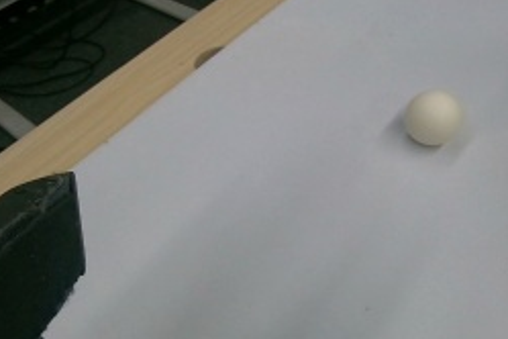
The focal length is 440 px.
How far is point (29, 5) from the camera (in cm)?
186.6
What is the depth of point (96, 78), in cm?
155.6
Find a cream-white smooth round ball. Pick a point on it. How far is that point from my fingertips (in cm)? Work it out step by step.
Where the fingertips would meet: at (296, 188), depth: about 11.4 cm
Cream-white smooth round ball: at (435, 111), depth: about 30.9 cm
Forward = object depth - fingertip depth = 30.9 - 11.4 = 19.5 cm
Right of the fingertips: about 11.3 cm
Down from the fingertips: about -4.1 cm
Total distance = sqrt(forward^2 + right^2 + down^2) = sqrt(19.5^2 + 11.3^2 + (-4.1)^2) = 22.9 cm
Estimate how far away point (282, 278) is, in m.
0.280
